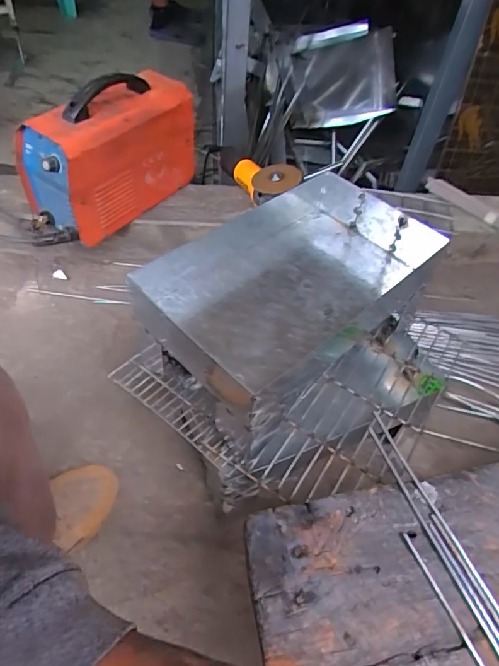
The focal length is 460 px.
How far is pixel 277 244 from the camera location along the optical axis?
70.0 centimetres

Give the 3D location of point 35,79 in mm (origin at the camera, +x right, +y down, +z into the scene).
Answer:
(-977, -1155, 2111)

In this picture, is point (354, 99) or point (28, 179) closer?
point (28, 179)

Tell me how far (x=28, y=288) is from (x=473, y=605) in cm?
92.9

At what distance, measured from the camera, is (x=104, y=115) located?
82.0 cm

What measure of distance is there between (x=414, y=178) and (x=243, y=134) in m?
0.538

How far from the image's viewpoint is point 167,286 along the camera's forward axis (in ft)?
1.936

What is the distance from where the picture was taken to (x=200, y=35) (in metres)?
2.443

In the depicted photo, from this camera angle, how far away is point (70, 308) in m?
0.922

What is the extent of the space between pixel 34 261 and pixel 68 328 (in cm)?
21.8

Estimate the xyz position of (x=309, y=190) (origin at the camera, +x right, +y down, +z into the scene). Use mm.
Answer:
(92, -219, 710)

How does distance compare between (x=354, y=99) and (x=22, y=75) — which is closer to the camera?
(x=354, y=99)

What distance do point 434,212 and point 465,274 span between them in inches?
6.31

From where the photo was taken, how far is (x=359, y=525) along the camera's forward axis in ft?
1.040

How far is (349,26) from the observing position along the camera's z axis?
137.7 centimetres

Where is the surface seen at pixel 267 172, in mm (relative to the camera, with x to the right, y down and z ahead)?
(36, -324, 935)

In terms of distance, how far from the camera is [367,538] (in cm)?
31.3

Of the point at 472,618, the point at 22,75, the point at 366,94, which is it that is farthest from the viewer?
the point at 22,75

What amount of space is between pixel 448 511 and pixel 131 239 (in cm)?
83.5

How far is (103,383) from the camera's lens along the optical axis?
0.823 meters

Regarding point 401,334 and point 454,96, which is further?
point 454,96

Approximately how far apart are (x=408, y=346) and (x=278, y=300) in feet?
0.783

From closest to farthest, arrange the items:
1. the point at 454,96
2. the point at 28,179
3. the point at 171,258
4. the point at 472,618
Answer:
the point at 472,618 < the point at 171,258 < the point at 28,179 < the point at 454,96
